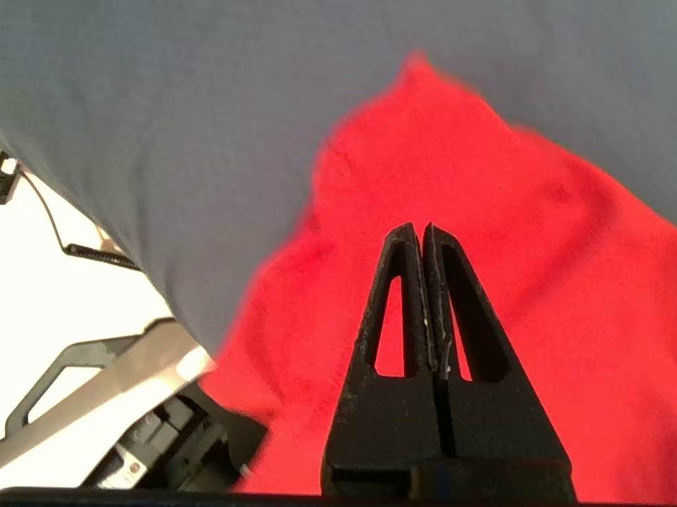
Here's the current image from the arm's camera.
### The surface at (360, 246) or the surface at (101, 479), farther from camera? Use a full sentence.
For the surface at (360, 246) versus the surface at (101, 479), the deeper object is the surface at (101, 479).

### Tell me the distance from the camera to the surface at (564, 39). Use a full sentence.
From where the picture was taken, the surface at (564, 39) is about 21.1 cm away.

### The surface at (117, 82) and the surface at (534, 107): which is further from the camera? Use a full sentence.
Comparing the surface at (117, 82) with the surface at (534, 107), the object at greater depth is the surface at (117, 82).

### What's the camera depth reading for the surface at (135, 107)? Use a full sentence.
In this image, the depth of the surface at (135, 107) is roughly 24.6 cm.

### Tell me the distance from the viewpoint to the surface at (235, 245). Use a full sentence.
The surface at (235, 245) lies at roughly 24.1 cm from the camera.

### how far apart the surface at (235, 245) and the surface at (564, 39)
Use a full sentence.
Between the surface at (235, 245) and the surface at (564, 39), the distance is 19.3 cm.

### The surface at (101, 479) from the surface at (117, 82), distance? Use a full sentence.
A straight line from the surface at (101, 479) to the surface at (117, 82) would be 54.6 cm long.

